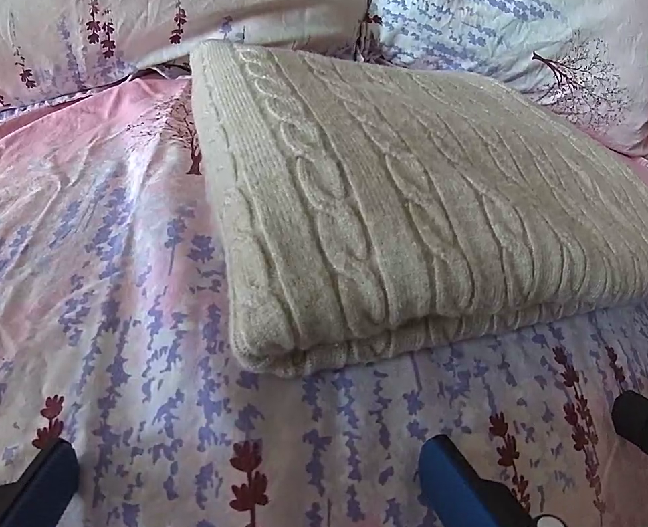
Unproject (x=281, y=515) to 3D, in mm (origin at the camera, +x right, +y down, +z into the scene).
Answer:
(-9, 64, 90)

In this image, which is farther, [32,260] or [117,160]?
[117,160]

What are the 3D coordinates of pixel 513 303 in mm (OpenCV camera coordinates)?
(63, 11, 124)

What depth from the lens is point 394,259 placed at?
4.41 inches

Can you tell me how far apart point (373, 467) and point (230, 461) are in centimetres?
4.1

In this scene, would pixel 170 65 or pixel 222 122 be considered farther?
pixel 170 65

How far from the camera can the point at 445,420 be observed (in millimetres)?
122

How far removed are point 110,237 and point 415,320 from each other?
0.429ft

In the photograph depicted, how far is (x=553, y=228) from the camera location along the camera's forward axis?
13.1 cm

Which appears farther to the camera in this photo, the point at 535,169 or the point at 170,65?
the point at 170,65

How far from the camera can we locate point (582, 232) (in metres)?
0.14

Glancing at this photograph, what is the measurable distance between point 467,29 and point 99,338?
35.3 cm

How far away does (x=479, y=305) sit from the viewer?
0.12 metres

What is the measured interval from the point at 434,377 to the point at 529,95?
1.114 feet

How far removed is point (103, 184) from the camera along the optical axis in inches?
7.53

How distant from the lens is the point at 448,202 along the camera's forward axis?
123 millimetres

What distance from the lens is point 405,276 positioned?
0.365ft
